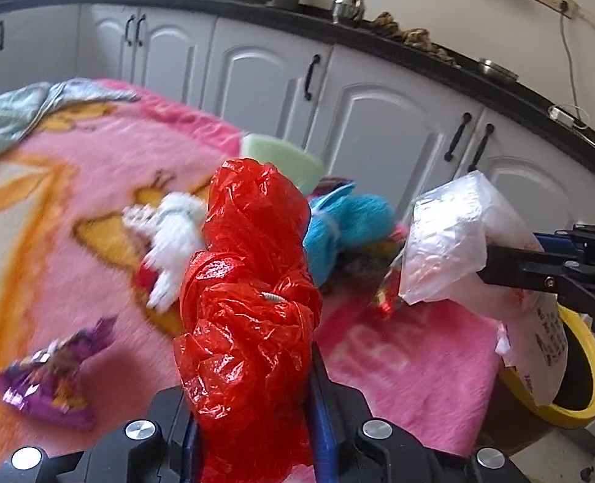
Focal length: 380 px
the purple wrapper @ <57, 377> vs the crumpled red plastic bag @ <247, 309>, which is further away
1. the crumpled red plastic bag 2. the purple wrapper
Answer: 2
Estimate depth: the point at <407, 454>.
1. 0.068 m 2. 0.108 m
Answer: 1
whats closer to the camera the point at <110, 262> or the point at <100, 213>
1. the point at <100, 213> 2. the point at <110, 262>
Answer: 2
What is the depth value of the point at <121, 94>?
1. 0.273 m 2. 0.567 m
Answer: 2
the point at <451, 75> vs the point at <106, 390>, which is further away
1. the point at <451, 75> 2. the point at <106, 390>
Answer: 1
